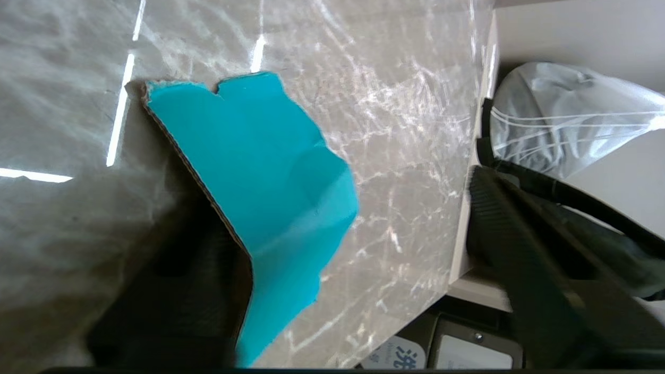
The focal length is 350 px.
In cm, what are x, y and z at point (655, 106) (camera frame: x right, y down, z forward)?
(48.7, -12.1, 51.5)

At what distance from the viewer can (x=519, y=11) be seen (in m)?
0.494

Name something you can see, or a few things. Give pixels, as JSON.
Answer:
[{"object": "card", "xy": [256, 170]}]

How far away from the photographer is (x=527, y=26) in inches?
20.57

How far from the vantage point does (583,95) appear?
1.885ft

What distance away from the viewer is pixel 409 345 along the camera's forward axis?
0.523m

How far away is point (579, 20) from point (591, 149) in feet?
0.706

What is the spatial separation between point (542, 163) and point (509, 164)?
6.1 cm

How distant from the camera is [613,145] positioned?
0.556 meters

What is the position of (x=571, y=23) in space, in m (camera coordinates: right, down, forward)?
(0.345, -0.236, 0.494)

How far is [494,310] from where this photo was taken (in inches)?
19.67

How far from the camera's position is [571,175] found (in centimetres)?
60.2

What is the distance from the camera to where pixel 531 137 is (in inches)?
24.19
